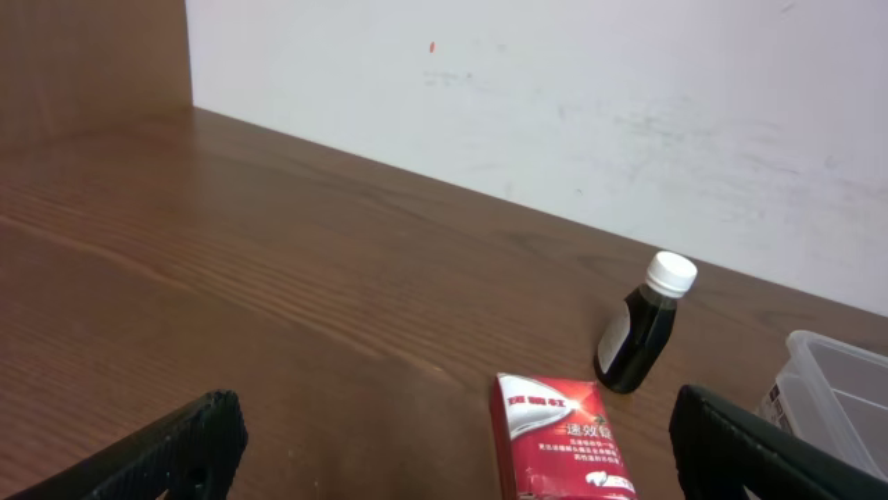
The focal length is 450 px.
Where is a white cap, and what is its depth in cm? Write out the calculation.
Location: (670, 270)
Edges: (650, 264), (689, 284)
Apparent size = √((689 − 650)² + (284 − 264)²) = 44 px
Actual size ≈ 2.8 cm
Distance from the camera = focal length × actual size ÷ apparent size = 450 × 2.8 ÷ 44 = 28.6 cm
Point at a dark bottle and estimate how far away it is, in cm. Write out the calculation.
Location: (640, 328)
Edges: (604, 386), (684, 259)
Apparent size = √((684 − 604)² + (386 − 259)²) = 150 px
Actual size ≈ 11.6 cm
Distance from the camera = focal length × actual size ÷ apparent size = 450 × 11.6 ÷ 150 = 34.8 cm
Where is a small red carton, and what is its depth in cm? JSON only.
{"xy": [559, 456], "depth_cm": 24.8}
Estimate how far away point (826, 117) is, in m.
0.473
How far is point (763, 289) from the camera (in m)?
0.549
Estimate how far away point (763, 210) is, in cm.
53.1
